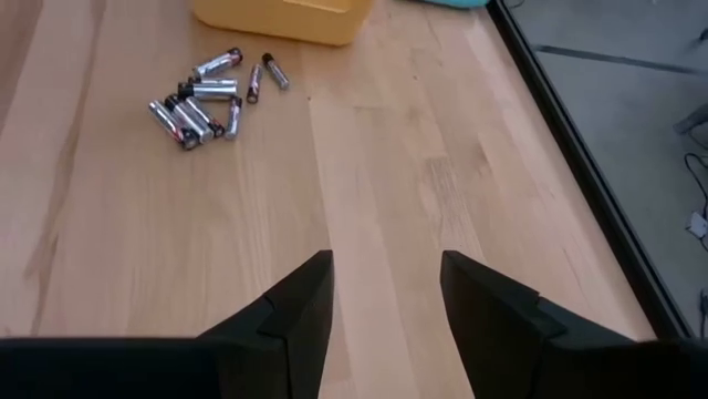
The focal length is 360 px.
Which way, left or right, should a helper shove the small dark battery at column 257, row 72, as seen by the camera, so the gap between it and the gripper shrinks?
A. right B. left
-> A
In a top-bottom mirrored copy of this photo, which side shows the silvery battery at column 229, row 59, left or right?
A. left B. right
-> A
